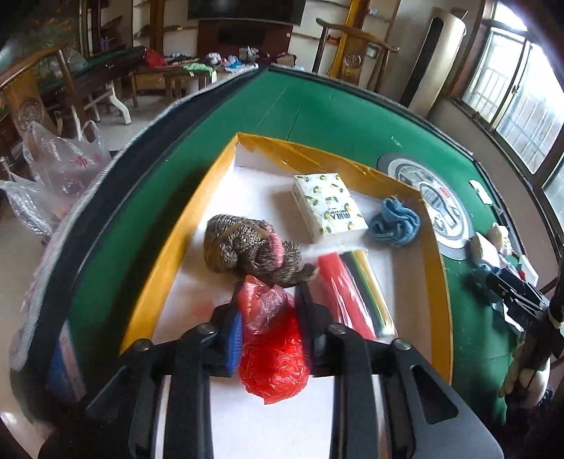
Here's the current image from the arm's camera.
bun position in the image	no bun visible
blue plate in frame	false
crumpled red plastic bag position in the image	(271,350)
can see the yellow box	true
